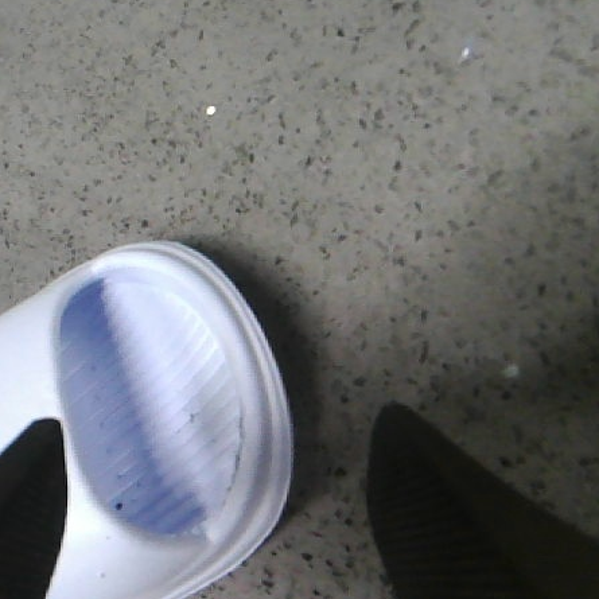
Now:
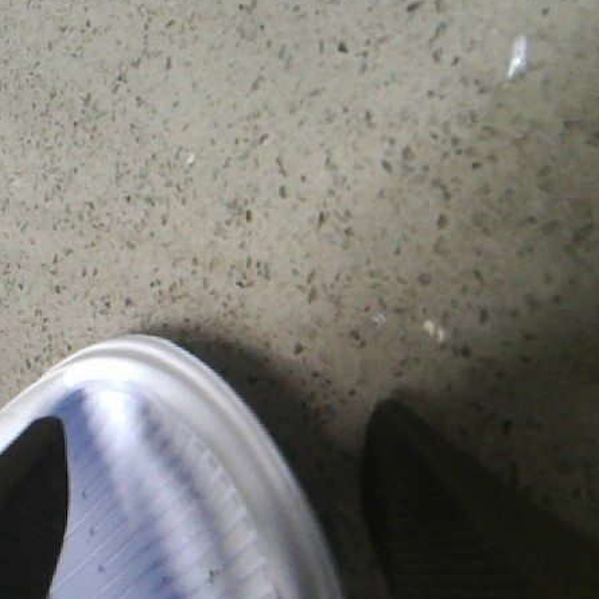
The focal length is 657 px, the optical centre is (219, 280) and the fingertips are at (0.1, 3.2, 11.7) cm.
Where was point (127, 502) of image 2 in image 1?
[127, 359]
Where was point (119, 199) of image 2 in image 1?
[146, 141]
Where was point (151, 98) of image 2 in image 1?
[183, 62]
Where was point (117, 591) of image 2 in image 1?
[107, 416]
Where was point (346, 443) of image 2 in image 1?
[308, 330]
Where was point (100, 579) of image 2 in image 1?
[95, 404]
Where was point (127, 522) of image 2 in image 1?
[124, 375]
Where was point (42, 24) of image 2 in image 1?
out of view
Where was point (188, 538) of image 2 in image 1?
[177, 391]
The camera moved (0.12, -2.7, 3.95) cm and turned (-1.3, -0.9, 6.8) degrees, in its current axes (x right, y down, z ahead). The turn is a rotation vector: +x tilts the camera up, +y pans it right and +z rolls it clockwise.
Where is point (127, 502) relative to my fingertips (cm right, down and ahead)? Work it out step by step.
Match in image 1: (127, 359)
Lens distortion: small
With the camera's turn undone = (127, 359) rotated by (1.3, 0.9, -6.8) degrees = (147, 353)
Disparity in y = 353 - 502 = -149 px
Pixels from centre = 353 - 280 = 73 px
Depth = (focal length · move down - pixels from centre · move ahead) / disparity = (657 · (-2.7) - 73 · 3.95) / (-149) = (-1773.9 - 288.35) / (-149) = -2062.25 / (-149) = 13.8 cm
Right of the camera = (x - centre x) · depth / focal length = (127 - 219) · 13.8 / 657 = -1.9 cm
Down from the camera = (y - centre y) · depth / focal length = (502 - 280) · 13.8 / 657 = 4.7 cm
Offset = (right, down, depth) - fingertips = (-1.9, 4.7, 13.8) - (0.1, 3.2, 11.7) = (-2.0, 1.5, 2.1) cm
Is that point where the fingertips would close? no
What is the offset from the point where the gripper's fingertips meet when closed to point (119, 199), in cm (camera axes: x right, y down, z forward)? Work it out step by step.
Match in image 1: (146, 141)
Lens distortion: small
With the camera's turn undone = (146, 141) rotated by (1.3, 0.9, -6.8) degrees = (139, 135)
Disparity in y = 135 - 199 = -64 px
Pixels from centre = 135 - 280 = -145 px
Depth = (focal length · move down - pixels from centre · move ahead) / disparity = (657 · (-2.7) - (-145) · 3.95) / (-64) = (-1773.9 - (-572.75)) / (-64) = -1201.15 / (-64) = 18.8 cm
Right of the camera = (x - centre x) · depth / focal length = (119 - 219) · 18.8 / 657 = -2.9 cm
Down from the camera = (y - centre y) · depth / focal length = (199 - 280) · 18.8 / 657 = -2.3 cm
Offset = (right, down, depth) - fingertips = (-2.9, -2.3, 18.8) - (0.1, 3.2, 11.7) = (-3.0, -5.5, 7.1) cm
Is that point where the fingertips would close? no
